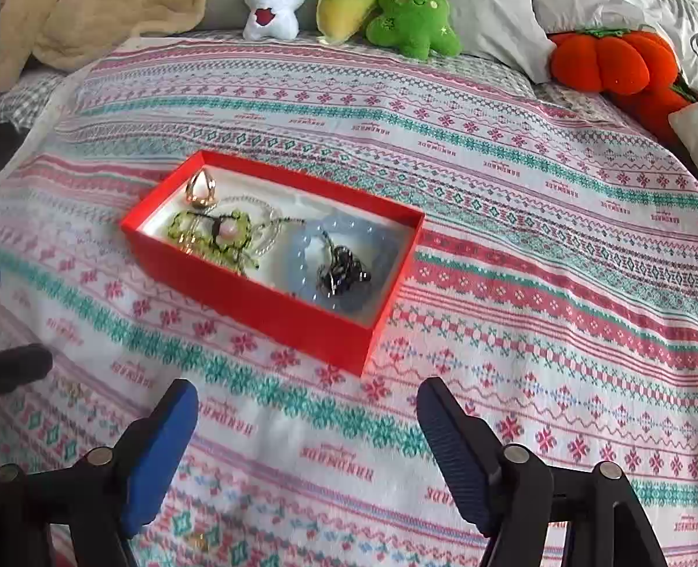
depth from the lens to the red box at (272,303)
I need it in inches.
Roughly 7.3 in.

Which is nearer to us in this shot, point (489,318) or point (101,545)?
Point (101,545).

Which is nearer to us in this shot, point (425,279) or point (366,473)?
Point (366,473).

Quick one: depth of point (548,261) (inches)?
Roughly 10.4 in.

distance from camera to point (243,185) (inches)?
Roughly 9.7 in.

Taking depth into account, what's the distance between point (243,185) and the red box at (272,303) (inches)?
Roughly 4.3 in.

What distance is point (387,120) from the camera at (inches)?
Roughly 13.9 in.

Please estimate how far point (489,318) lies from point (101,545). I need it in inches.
Roughly 9.5 in.

